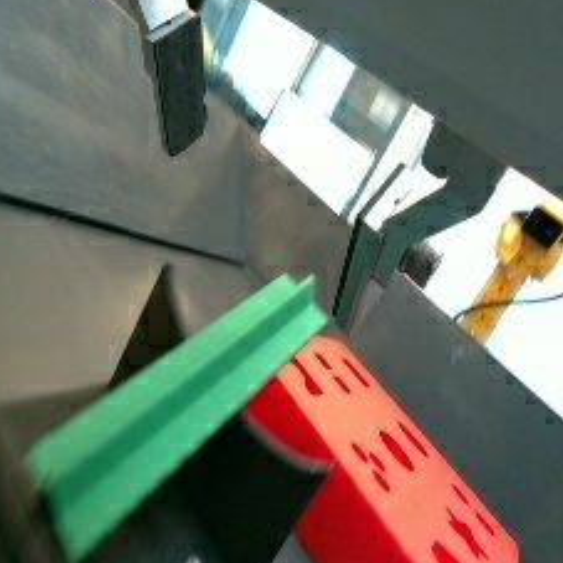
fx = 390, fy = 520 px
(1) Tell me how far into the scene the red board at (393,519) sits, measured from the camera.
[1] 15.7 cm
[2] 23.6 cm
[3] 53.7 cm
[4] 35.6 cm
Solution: 2
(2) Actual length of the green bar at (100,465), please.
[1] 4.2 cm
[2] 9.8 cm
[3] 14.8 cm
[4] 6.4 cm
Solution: 3
